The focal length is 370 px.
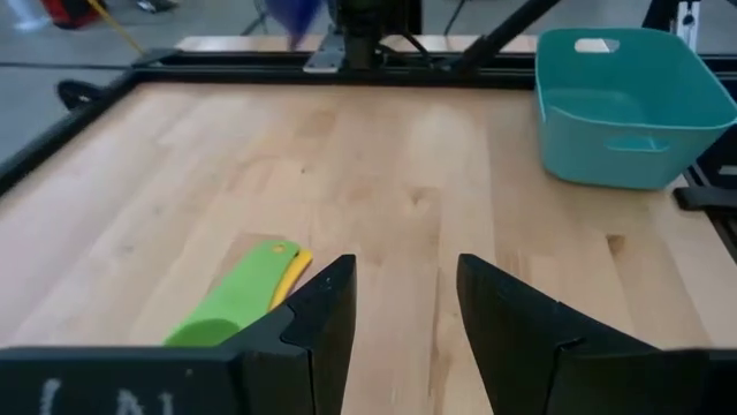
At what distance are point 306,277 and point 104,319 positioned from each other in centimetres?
16.6

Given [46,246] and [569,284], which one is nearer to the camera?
[569,284]

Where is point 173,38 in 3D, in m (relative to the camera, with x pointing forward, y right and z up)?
(2.997, -1.606, 1.396)

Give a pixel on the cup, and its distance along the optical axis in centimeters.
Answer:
[233,295], 22.9 centimeters

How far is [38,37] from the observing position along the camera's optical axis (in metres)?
3.24

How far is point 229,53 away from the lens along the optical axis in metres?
0.60

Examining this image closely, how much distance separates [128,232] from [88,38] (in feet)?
12.64

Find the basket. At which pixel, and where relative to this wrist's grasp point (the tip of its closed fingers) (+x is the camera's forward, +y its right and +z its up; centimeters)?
(628, 104), offset (33.2, 29.7, 14.6)

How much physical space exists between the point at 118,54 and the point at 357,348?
11.475 ft

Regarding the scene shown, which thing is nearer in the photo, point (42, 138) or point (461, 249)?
point (461, 249)

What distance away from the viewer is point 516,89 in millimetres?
491

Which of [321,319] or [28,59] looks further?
[28,59]

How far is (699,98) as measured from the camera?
34.3 cm

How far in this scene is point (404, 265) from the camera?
1.030 feet

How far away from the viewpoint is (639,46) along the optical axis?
0.42 meters

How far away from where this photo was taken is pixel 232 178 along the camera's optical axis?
0.41 meters

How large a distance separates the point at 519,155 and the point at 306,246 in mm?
245

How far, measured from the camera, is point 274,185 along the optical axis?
15.69 inches

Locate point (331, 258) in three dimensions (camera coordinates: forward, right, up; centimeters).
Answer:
(32.5, -3.5, -4.1)
